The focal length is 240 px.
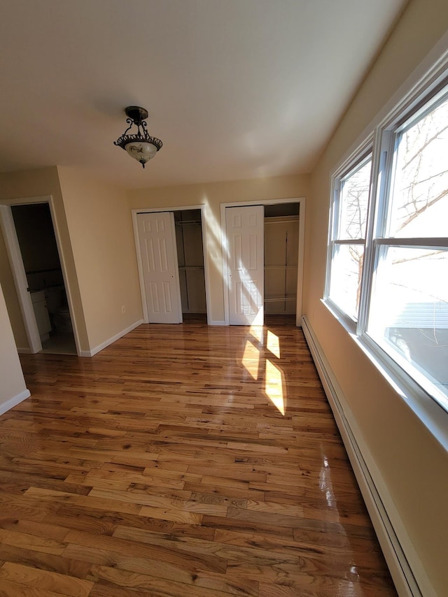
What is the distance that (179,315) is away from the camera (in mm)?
4676

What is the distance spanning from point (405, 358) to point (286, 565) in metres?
1.13

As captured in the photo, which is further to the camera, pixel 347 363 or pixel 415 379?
pixel 347 363

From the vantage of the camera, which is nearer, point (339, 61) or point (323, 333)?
point (339, 61)

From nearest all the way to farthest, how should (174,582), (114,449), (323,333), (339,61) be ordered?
1. (174,582)
2. (339,61)
3. (114,449)
4. (323,333)

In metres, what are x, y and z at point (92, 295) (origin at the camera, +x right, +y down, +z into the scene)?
(-1.90, -0.05, 3.41)

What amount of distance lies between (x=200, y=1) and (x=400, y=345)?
6.40 ft

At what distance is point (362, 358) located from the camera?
60.0 inches

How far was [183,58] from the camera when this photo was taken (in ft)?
4.52

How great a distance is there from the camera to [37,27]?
1146mm

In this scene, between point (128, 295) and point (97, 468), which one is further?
point (128, 295)

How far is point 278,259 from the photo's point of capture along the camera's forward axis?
4.74m

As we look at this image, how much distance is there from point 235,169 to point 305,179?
1166 mm

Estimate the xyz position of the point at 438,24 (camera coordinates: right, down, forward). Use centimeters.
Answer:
(85, -108, 93)

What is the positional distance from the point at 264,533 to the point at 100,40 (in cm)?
267

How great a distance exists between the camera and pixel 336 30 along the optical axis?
1.24 m

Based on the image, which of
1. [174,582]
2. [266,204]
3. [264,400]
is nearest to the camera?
[174,582]

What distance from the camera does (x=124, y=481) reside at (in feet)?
4.93

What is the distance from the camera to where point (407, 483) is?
3.33ft

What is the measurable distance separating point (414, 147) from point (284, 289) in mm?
3721

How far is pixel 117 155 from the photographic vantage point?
8.80 feet

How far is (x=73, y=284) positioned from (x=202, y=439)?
2.66 m

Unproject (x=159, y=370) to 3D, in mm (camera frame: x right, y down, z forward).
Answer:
(-791, 886, 2885)
